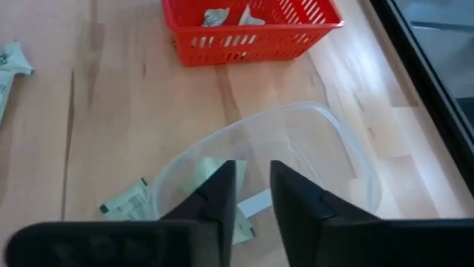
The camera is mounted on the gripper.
The basket seen at (301, 30): still ahead of the fingertips after they advance 0.2 m in the direction they face? Yes or no?

no

The small packet seen at (15, 65): still ahead of the fingertips after they advance 0.11 m in the direction they face? Yes or no?

no

Across and up/down, how far is the basket seen at (301, 30) from where the TCP is pointing?

0.045 m to the right / 0.064 m up

Which way is the small packet seen at (15, 65), left or right of the gripper jaws?

left

